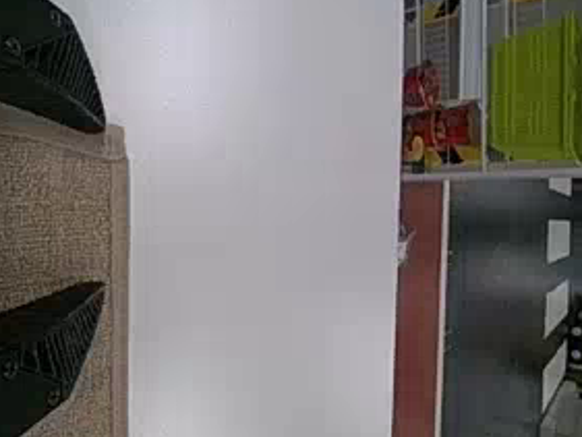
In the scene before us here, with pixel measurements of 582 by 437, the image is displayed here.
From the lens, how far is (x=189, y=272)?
249mm

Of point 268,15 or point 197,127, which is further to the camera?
point 268,15

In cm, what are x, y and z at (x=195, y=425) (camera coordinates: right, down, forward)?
(-5.5, 12.0, 25.8)

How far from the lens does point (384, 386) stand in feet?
1.405

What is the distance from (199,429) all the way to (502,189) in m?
4.209

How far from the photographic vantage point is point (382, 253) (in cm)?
41.5

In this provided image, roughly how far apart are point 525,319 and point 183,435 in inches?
213.95

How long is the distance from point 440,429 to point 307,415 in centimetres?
302.1

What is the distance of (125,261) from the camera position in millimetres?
217

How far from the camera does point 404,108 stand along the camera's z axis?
141.9 centimetres

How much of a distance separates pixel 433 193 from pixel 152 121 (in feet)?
8.662

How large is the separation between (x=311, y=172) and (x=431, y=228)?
250.5cm

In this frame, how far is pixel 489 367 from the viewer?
12.634ft

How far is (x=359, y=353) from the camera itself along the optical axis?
39.3 centimetres

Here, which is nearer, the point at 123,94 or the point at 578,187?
the point at 123,94

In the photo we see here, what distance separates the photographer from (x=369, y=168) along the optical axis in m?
0.393

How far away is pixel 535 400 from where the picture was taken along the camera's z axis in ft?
18.101

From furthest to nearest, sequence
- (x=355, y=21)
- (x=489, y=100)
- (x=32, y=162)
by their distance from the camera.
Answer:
(x=489, y=100), (x=355, y=21), (x=32, y=162)

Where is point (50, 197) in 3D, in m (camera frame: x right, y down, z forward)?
(-0.103, -0.009, 0.187)

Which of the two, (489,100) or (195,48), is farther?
(489,100)

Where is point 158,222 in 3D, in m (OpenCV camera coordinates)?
(-0.070, 0.002, 0.232)

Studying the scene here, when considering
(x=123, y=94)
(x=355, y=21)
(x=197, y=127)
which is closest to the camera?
(x=123, y=94)
